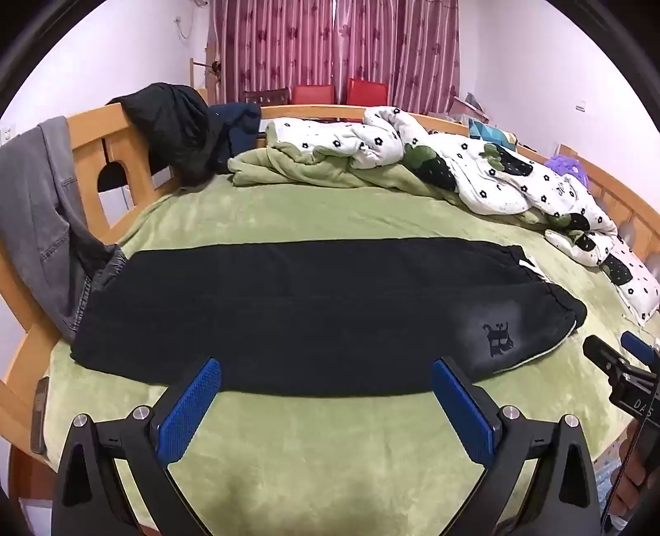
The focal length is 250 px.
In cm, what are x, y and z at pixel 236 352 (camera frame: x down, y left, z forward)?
(8.7, 11.4, 30.9)

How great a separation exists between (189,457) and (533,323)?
542mm

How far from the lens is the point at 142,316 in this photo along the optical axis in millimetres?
337

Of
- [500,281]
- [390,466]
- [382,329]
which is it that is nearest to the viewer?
[390,466]

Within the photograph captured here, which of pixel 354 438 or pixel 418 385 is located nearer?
pixel 354 438

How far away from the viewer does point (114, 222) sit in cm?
53.3

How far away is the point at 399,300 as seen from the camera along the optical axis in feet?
1.202

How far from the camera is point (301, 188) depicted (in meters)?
0.766

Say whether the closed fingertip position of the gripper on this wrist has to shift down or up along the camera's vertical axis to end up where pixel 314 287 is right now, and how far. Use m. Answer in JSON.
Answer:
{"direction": "up", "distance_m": 0.032}

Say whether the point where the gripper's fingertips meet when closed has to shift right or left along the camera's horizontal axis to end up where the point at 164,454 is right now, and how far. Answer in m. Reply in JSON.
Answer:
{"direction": "left", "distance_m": 0.050}

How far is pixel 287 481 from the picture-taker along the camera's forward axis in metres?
0.200

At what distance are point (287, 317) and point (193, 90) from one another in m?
0.927

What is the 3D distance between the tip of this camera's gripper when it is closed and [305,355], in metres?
0.185

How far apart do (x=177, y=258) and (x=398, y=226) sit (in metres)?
0.515

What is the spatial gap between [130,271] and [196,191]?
470 millimetres

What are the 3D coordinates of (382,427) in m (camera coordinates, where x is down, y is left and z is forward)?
(0.160, -0.065, 0.249)

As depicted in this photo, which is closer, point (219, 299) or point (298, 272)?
point (219, 299)

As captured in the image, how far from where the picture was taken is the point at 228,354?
305 millimetres

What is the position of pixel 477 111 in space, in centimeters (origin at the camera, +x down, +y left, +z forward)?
(-149.6, -131.6, 150.1)

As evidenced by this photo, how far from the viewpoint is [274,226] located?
0.576 metres

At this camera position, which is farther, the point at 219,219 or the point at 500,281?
the point at 219,219

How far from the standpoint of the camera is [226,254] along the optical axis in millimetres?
485

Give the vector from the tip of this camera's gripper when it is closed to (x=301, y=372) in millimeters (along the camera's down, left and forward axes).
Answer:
(70, 28, 162)

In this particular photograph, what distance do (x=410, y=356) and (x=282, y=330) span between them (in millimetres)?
170

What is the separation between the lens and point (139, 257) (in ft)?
1.507

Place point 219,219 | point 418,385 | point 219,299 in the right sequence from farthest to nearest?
point 219,219 > point 219,299 > point 418,385

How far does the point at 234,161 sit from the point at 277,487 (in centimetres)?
92.0
